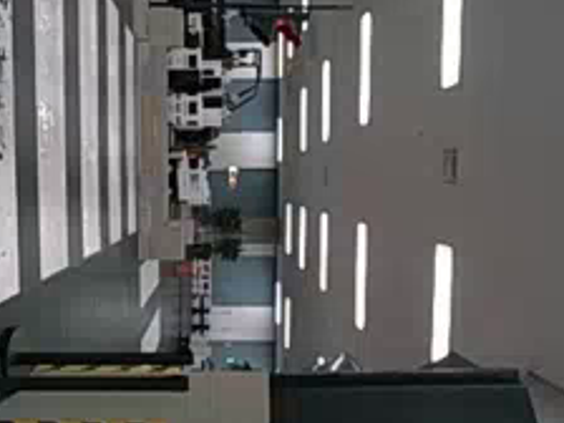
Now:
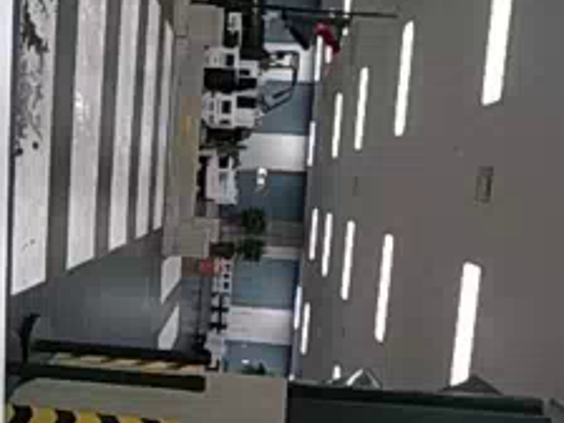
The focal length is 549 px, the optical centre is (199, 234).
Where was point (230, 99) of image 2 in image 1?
[196, 100]
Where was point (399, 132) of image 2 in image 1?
[363, 121]
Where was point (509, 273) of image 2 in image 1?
[480, 250]
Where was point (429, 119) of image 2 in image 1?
[392, 106]
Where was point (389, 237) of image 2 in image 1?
[361, 226]
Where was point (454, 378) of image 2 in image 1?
[434, 356]
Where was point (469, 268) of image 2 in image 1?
[441, 248]
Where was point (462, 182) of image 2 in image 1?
[428, 166]
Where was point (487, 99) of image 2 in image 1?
[446, 82]
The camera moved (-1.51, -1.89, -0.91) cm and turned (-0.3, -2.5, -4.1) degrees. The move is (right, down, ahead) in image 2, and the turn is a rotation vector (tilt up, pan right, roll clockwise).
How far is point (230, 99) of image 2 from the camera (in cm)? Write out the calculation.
In image 1: (196, 100)
Lens distortion: small
Without the rotation = (196, 100) rotated by (0.3, 2.5, 4.1) degrees = (230, 98)
Parallax in y = 98 - 99 = -1 px, too small to triangulate
Depth by eye ~ 907.9 cm
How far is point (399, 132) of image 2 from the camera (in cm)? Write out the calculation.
In image 1: (363, 121)
Lens distortion: small
Without the rotation = (363, 121) rotated by (0.3, 2.5, 4.1) degrees = (398, 129)
Parallax in y = 129 - 132 = -3 px, too small to triangulate
Depth by eye ~ 632.0 cm
